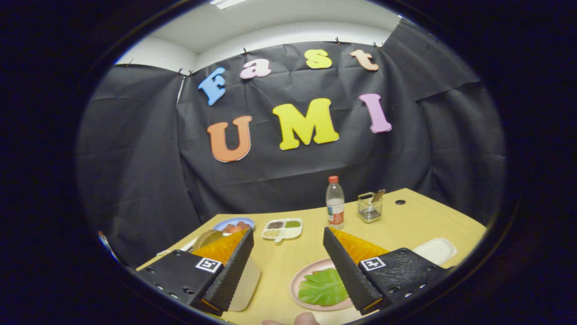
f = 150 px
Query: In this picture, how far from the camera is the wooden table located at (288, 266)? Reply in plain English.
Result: Roughly 314 millimeters.
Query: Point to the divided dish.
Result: (282, 229)
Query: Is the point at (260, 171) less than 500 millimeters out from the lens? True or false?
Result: false
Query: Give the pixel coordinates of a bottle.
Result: (335, 202)
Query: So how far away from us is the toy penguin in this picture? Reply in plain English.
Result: I'd need a view that shows the toy penguin, and this one doesn't.
